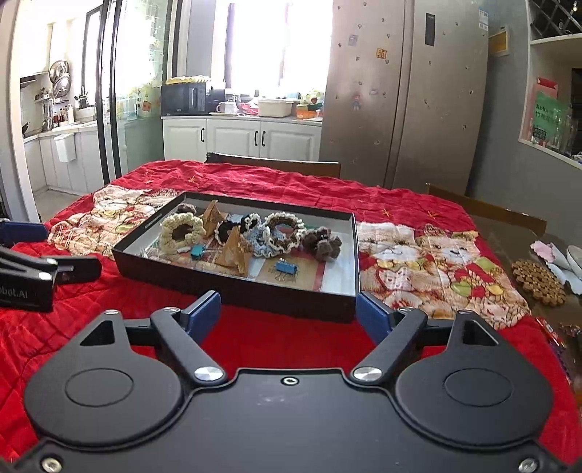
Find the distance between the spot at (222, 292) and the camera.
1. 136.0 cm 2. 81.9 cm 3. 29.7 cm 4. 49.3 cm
3
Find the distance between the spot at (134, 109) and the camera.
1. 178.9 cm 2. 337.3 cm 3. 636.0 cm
1
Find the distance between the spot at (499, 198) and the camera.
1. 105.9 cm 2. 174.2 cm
1
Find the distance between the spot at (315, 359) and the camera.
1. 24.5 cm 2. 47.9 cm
1
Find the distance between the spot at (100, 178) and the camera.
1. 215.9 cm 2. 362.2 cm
1
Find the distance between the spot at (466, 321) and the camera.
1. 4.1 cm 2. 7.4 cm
2
